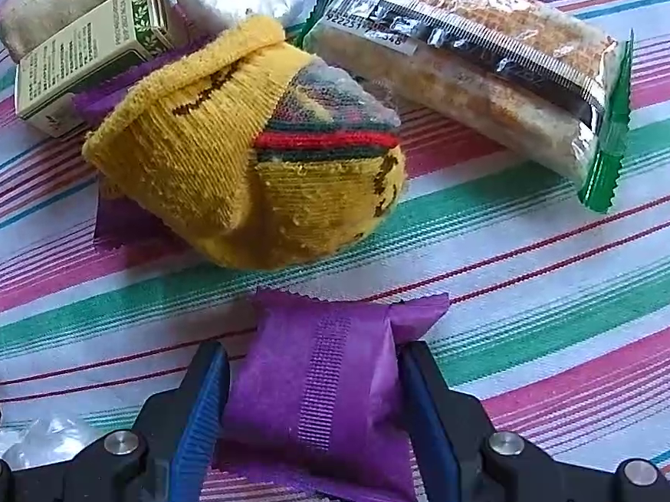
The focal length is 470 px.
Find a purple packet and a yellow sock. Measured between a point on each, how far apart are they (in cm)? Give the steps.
Purple packet: pixel (323, 405), depth ≈ 9.9 cm
Yellow sock: pixel (246, 152), depth ≈ 10.4 cm
Offset in the image plane ≈ 5.9 cm
Depth offset = 10.4 - 9.9 = 0.5 cm
Distance = sqrt(offset in the image plane^2 + depth offset^2) = sqrt(5.9^2 + 0.5^2) = 5.9 cm
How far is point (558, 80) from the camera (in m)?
0.118
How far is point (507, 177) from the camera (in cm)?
13.5
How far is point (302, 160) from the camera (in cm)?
10.1
